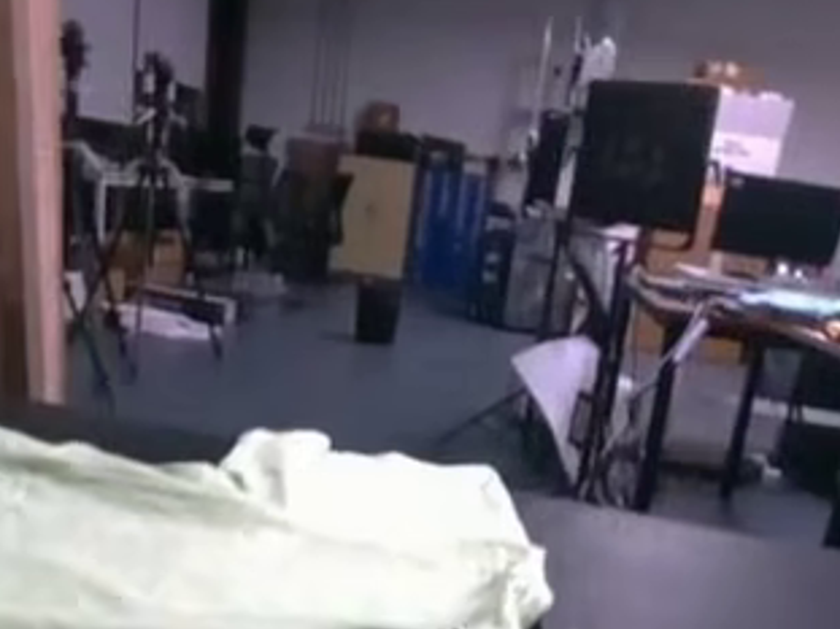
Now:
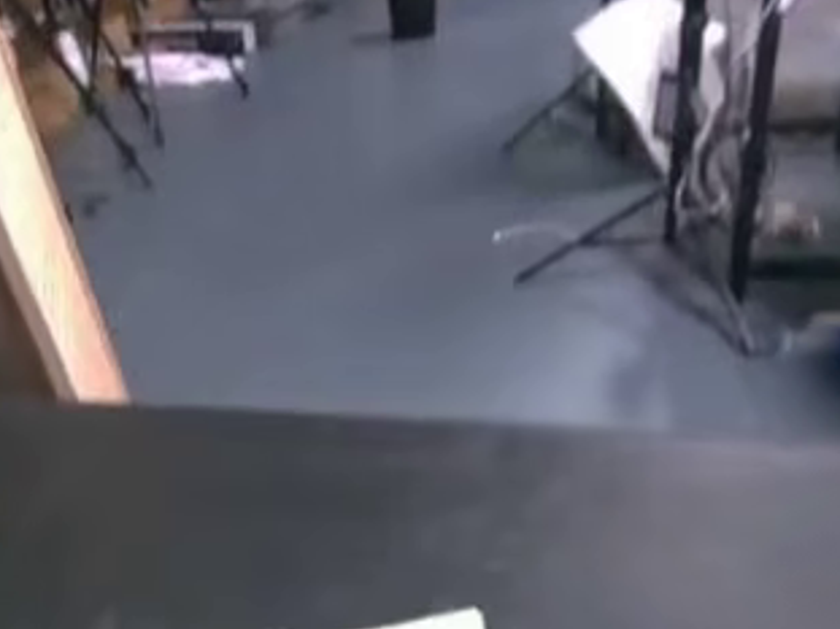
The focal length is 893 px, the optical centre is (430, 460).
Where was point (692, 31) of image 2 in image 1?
[608, 366]
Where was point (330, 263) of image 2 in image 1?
hidden
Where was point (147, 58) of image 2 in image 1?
[139, 308]
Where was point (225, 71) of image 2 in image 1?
[204, 334]
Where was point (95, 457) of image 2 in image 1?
[165, 444]
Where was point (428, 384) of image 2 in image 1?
hidden
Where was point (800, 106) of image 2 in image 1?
[693, 454]
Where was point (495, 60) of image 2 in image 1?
[442, 373]
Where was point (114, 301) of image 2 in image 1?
hidden
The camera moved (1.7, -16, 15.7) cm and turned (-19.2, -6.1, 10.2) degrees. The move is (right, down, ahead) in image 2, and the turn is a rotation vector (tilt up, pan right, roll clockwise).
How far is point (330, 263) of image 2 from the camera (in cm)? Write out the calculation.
Same point in image 1: hidden, so can't triangulate
Estimated depth ≈ 241.6 cm
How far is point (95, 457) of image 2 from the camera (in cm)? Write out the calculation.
Same point in image 1: (165, 444)
Lens distortion: small
Without the rotation = (165, 444) rotated by (19.2, 6.1, -10.2) degrees = (228, 179)
Disparity in y = 179 − 457 = -278 px
Pixels from centre = 179 − 460 = -281 px
Depth = (focal length × move down − pixels from centre × move ahead) ÷ disparity = (893 × (-16) − (-281) × 15.7) ÷ (-278) = (-14288 − (-4411.7)) ÷ (-278) = -9876.3 ÷ (-278) = 35.5 cm
